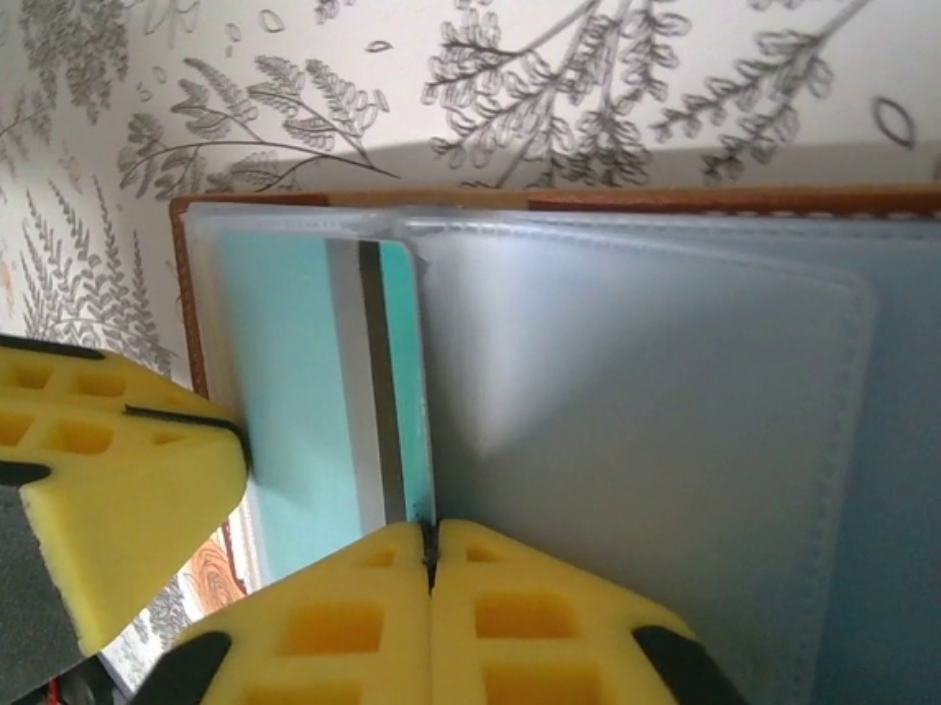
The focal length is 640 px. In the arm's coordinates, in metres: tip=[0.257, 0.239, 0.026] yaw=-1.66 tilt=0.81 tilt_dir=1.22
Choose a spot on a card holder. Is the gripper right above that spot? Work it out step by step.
Card holder: at (644, 400)
Where the gripper would land: (465, 532)
Gap right in the image ≈ 0.026 m
Gap up in the image ≈ 0.029 m
Image right, in the arm's axes = (cos(yaw), sin(yaw)) = (cos(-1.66), sin(-1.66)) = (-0.089, -0.996)
Image up, in the arm's axes = (-sin(yaw), cos(yaw)) = (0.996, -0.089)
Move = gap right × image right + gap up × image up = 0.026 × (-0.089, -0.996) + 0.029 × (0.996, -0.089) = (0.027, -0.028) m
Goal = tip + move = (0.257, 0.239) + (0.027, -0.028) = (0.284, 0.211) m
Length of the move = √(0.027² + (-0.028)²) = 0.039 m
Lined up (within 0.02 m)? 0.039 ≥ 0.02, so no
